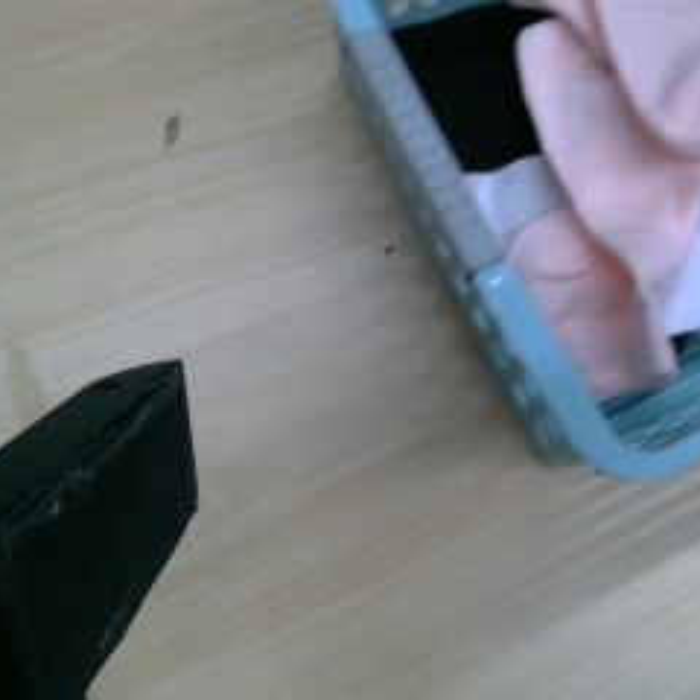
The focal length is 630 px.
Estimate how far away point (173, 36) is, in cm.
26.8
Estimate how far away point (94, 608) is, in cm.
6.7
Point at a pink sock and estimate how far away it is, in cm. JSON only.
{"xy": [578, 281], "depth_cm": 22.5}
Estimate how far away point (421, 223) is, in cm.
24.8
